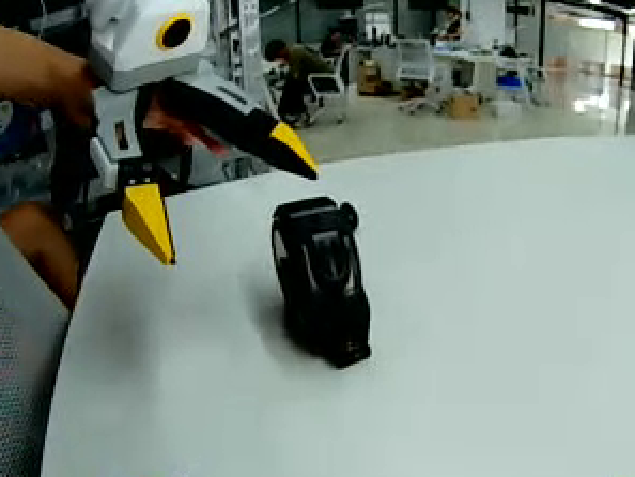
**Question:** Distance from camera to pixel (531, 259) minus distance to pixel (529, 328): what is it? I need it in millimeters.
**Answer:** 80 millimeters

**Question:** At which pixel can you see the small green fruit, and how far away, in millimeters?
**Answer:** small green fruit not found

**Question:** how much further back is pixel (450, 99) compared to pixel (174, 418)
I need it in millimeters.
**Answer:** 4287 millimeters

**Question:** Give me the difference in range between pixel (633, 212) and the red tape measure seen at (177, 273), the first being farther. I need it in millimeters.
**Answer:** no red tape measure in this image

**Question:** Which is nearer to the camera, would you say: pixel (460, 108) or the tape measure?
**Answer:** the tape measure

